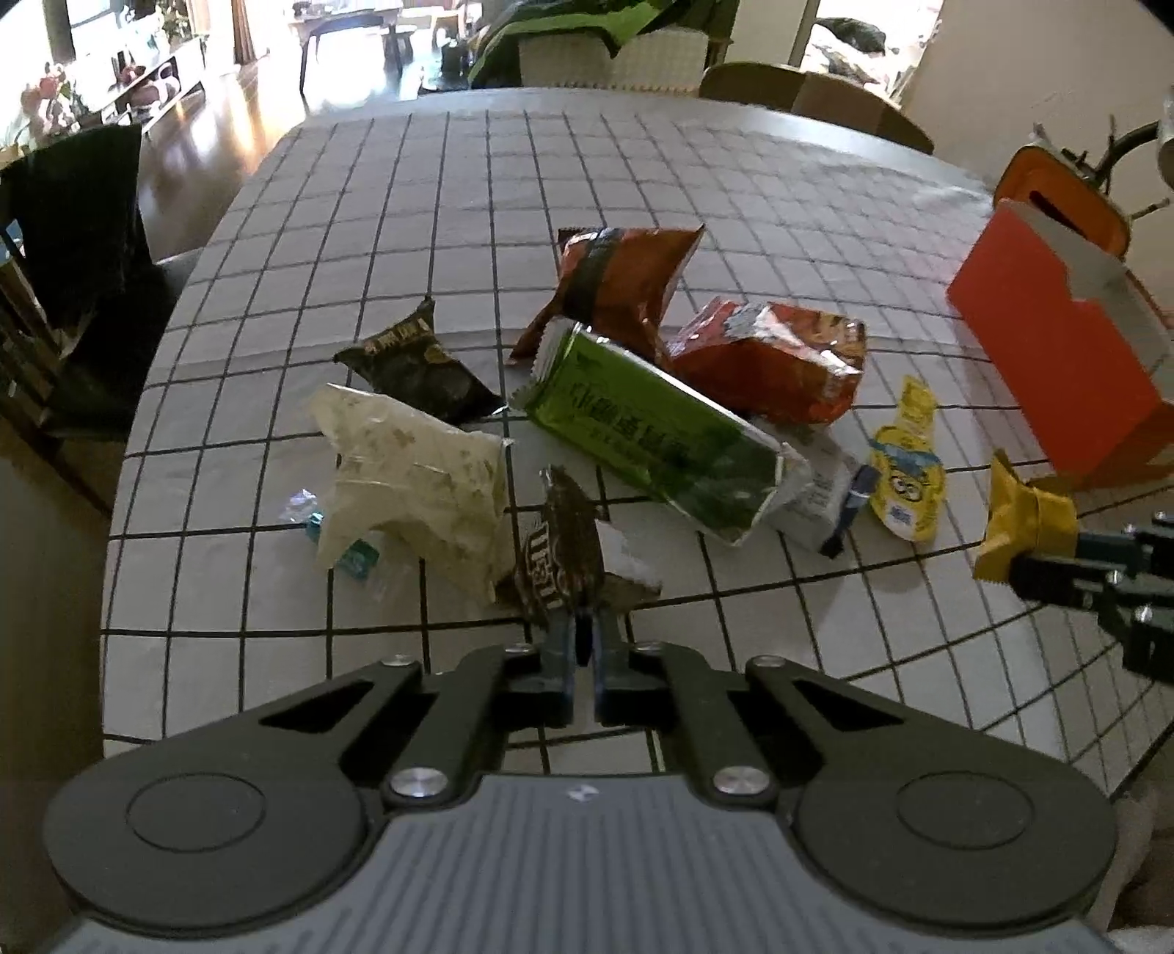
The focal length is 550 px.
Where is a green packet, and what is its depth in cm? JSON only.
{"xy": [662, 435], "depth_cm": 22.0}
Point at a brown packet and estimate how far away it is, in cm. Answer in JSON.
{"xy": [617, 276], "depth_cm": 23.8}
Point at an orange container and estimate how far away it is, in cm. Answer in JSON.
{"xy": [1012, 299], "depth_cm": 30.8}
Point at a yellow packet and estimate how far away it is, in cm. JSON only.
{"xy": [910, 488], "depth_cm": 24.9}
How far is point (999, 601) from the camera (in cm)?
23.1
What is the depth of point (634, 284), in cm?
23.7
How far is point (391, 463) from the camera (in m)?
0.179
